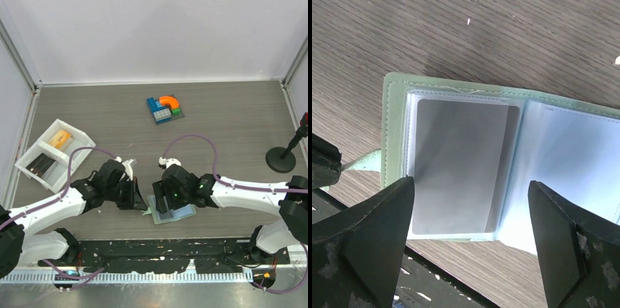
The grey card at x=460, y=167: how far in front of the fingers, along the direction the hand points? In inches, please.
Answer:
It's 0.5 inches.
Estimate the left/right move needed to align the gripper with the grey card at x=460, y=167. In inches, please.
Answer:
0.2 inches left, more or less.
